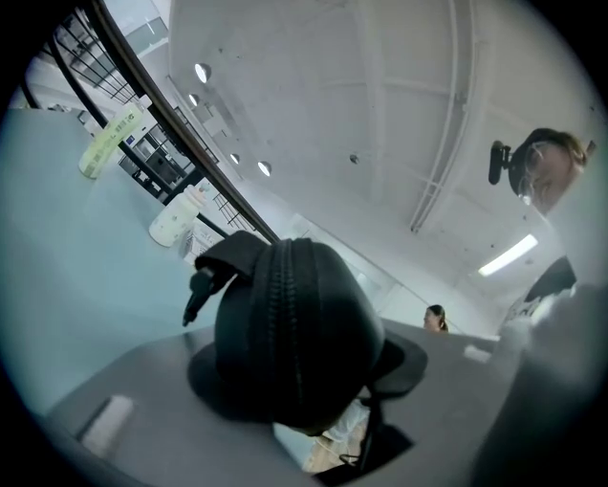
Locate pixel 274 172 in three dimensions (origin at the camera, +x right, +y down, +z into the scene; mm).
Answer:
(-1247, -2994, 5686)

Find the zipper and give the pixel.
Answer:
(285, 314)

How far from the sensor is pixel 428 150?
1.648 m

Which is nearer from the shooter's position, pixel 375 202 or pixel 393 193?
pixel 393 193

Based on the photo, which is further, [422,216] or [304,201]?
[304,201]

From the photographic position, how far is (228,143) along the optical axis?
5126 mm

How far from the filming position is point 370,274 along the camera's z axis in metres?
4.449

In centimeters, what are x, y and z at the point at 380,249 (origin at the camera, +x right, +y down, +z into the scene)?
(175.9, 13.4, 309.1)

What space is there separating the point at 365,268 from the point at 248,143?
6.872 m

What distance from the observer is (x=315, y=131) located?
3039mm

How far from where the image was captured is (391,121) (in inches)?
69.33

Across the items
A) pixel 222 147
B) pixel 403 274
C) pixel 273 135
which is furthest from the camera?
pixel 222 147

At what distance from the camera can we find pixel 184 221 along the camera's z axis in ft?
1.017

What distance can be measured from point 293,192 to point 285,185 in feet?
1.940

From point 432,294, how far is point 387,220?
2011mm

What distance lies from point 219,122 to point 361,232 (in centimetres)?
654.3

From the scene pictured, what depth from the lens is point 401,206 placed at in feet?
9.890

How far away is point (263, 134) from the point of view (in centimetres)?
426.0
